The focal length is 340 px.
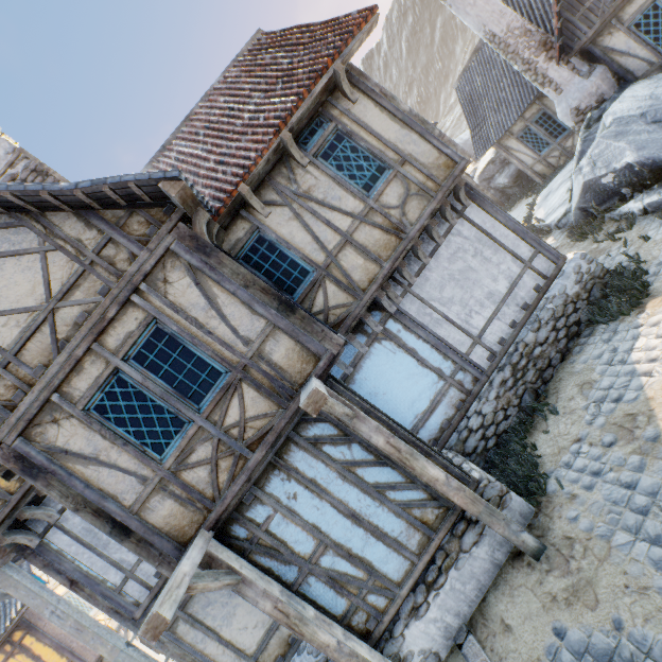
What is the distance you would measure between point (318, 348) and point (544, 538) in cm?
428

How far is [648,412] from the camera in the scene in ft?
15.6

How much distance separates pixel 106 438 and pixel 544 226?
13754 mm

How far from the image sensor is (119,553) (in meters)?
6.73

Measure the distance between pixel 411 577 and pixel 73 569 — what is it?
21.0ft

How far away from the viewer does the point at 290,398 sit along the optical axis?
497 centimetres

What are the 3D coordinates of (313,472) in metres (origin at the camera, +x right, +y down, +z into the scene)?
(-0.26, 2.14, 5.13)

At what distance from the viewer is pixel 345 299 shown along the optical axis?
629cm

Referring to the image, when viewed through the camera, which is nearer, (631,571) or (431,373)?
(631,571)

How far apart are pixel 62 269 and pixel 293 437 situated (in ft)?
13.4

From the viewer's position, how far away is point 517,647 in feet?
14.2

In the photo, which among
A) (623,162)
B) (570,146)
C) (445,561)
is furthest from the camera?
(570,146)

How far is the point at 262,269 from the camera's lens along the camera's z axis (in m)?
6.20

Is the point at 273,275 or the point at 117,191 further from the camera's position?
the point at 273,275

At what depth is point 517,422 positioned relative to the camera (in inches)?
265

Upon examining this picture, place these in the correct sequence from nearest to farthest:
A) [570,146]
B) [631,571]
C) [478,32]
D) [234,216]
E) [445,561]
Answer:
[631,571]
[445,561]
[234,216]
[478,32]
[570,146]

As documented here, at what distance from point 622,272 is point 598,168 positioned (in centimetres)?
338

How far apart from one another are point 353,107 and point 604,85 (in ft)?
30.7

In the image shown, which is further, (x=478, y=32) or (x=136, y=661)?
(x=478, y=32)

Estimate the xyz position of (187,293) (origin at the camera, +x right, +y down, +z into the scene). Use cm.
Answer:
(-209, -55, 494)

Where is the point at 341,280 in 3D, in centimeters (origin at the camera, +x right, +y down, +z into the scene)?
(19, -94, 630)

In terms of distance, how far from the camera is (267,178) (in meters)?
6.26

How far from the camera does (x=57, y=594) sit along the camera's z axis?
270 inches
